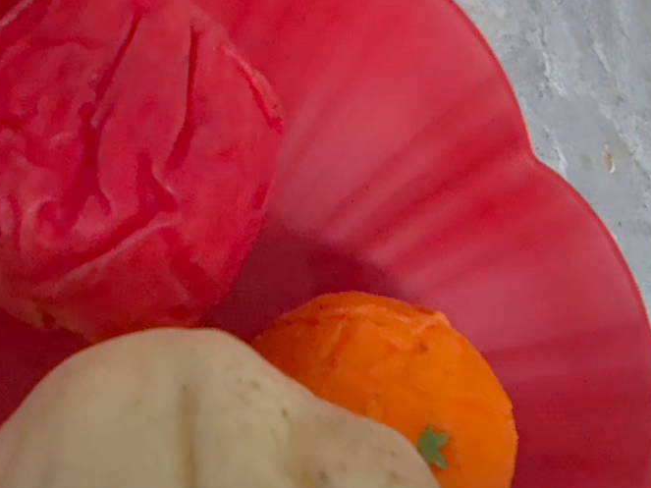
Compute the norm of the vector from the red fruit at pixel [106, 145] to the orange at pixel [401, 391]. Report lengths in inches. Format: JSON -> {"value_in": 2.7}
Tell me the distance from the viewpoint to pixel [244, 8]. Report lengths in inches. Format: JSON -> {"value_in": 6.1}
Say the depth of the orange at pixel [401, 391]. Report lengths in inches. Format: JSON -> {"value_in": 5.2}
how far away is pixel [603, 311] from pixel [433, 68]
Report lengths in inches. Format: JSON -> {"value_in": 2.8}
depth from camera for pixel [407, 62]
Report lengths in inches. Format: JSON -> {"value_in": 7.0}
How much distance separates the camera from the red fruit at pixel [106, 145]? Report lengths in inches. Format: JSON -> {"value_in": 4.4}
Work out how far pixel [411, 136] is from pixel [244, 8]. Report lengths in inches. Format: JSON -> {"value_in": 2.4}
